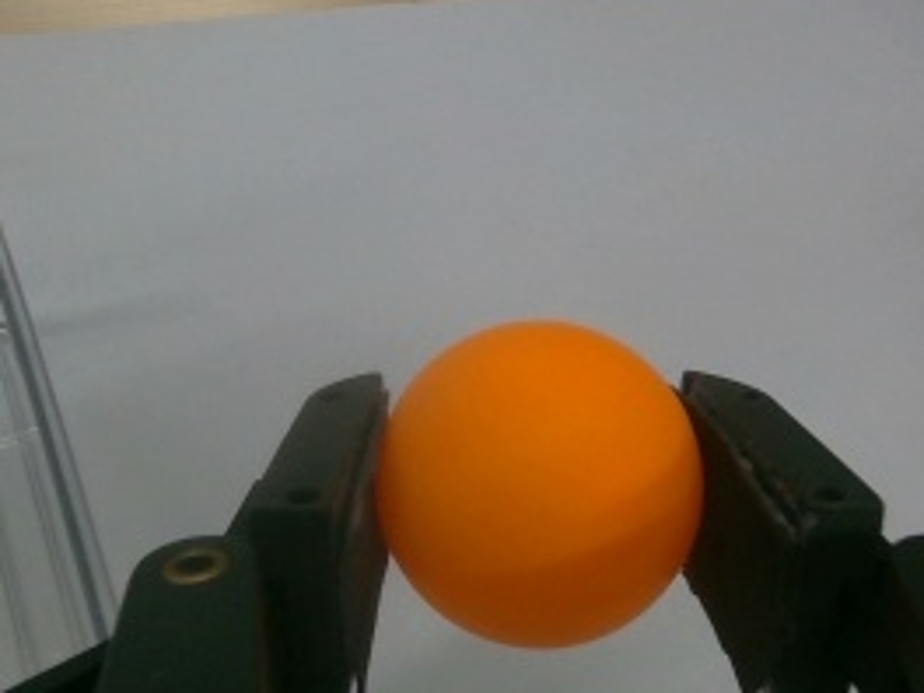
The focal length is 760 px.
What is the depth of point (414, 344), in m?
0.235
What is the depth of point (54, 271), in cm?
21.4
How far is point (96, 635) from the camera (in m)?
0.170
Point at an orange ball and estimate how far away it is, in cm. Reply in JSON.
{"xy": [537, 477], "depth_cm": 7.7}
